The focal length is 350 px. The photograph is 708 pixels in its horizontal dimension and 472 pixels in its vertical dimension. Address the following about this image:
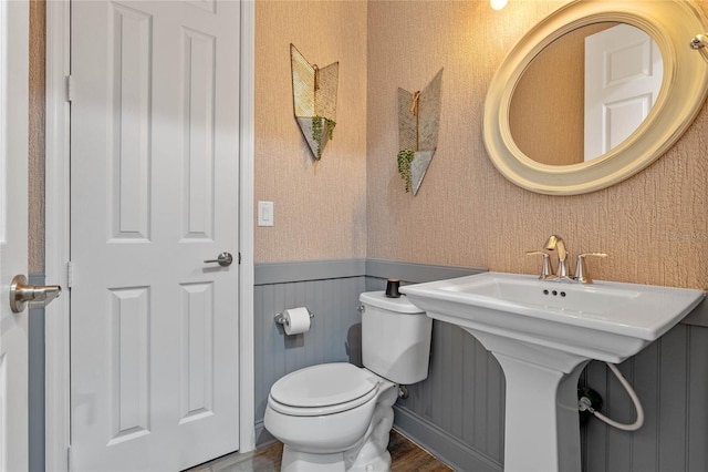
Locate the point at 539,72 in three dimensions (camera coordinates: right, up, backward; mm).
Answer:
(674, 593, -1290)

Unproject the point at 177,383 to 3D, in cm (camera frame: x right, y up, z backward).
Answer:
(-74, -62, -148)

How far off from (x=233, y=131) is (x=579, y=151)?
4.52 ft

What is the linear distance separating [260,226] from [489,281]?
1.05m

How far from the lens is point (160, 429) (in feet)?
4.76

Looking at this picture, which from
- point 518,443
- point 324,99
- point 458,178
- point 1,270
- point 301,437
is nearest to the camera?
point 1,270

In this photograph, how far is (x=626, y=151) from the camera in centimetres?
106

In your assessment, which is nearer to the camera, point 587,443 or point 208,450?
point 587,443

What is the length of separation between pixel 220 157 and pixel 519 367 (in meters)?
1.41

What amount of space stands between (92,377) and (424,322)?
1.30 m

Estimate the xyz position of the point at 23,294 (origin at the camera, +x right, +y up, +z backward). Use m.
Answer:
(-0.52, -0.09, -0.56)

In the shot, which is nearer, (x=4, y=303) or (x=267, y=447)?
(x=4, y=303)

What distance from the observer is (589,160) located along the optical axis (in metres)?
1.15

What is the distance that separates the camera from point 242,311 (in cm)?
163

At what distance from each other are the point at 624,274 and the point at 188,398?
1686 millimetres

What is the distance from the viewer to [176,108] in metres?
1.48

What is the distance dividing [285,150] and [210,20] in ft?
2.06

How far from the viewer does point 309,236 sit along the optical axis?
185 centimetres

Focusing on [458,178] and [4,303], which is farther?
[458,178]

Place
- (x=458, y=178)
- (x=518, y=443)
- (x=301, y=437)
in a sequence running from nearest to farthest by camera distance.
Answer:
(x=518, y=443) → (x=301, y=437) → (x=458, y=178)

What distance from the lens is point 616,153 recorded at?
1.08 m

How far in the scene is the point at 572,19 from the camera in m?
1.18

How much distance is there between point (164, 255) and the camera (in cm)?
144
